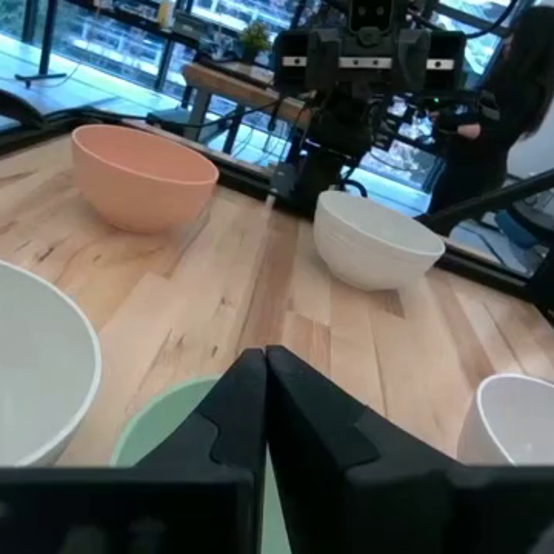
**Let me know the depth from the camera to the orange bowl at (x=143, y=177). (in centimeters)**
~44.0 centimeters

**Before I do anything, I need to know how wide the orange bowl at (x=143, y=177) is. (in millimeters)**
~130 millimeters

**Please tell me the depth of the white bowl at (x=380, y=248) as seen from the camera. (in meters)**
~0.503 meters

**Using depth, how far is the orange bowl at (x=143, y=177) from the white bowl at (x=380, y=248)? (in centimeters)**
~24.5 centimeters

